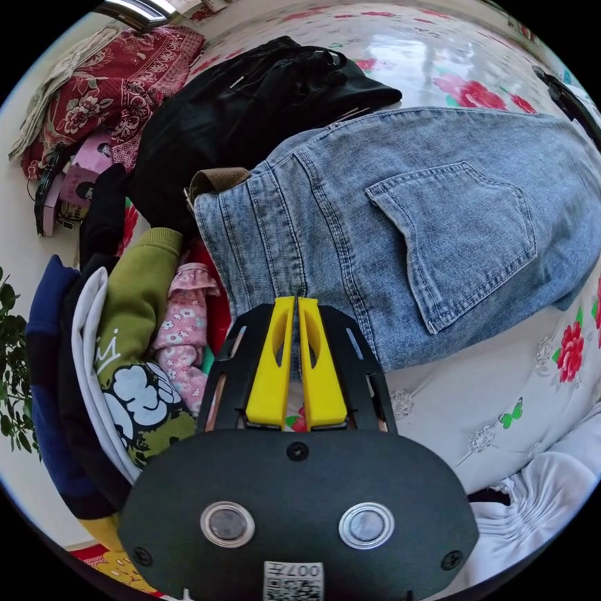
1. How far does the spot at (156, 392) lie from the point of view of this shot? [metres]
Its depth is about 0.121 metres.
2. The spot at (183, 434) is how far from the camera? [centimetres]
Approximately 12.1 centimetres.
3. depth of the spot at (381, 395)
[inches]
Somewhere near 2.6 inches.
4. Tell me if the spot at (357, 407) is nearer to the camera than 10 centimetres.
yes
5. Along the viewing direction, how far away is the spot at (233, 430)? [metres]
The spot at (233, 430) sits about 0.050 metres away.
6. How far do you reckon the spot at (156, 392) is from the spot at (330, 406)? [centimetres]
Somewhere around 14.3 centimetres.
